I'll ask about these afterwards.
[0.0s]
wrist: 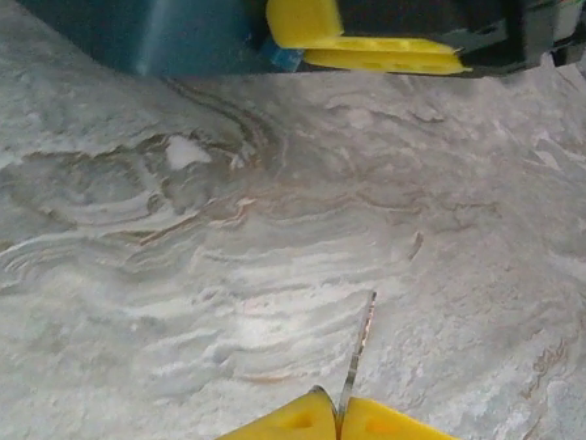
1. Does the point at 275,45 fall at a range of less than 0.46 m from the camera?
yes
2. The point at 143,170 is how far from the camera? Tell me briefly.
Roughly 0.236 m.
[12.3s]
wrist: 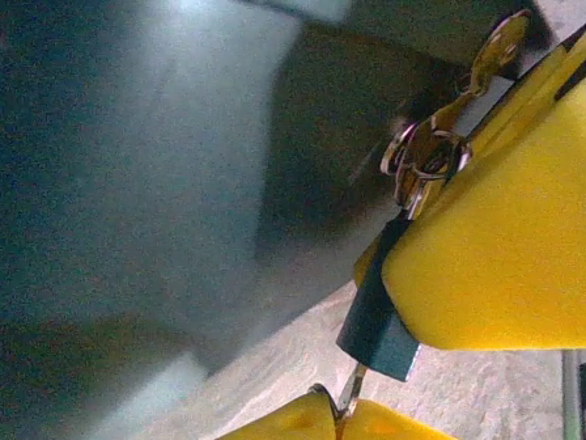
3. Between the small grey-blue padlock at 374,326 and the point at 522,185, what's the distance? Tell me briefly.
Close to 0.034 m.
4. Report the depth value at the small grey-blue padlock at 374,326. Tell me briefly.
Close to 0.083 m.
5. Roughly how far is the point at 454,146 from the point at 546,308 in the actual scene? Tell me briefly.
Looks like 0.041 m.
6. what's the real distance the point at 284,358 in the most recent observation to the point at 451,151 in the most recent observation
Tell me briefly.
About 0.114 m apart.
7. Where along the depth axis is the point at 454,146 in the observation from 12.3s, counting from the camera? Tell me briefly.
Roughly 0.096 m.
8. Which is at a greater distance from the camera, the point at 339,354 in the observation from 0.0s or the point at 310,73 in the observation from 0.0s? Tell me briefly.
Probably the point at 310,73 in the observation from 0.0s.
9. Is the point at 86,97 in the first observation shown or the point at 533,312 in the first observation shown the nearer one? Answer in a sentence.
That's the point at 86,97 in the first observation shown.
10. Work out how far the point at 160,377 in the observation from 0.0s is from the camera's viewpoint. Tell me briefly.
Approximately 0.199 m.
